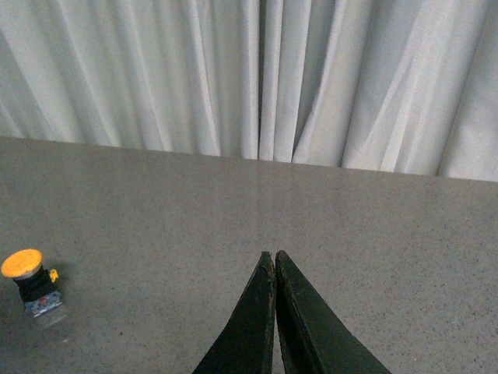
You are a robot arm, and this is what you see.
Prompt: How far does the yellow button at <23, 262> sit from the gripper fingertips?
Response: Around 341 millimeters to the yellow button at <23, 262>.

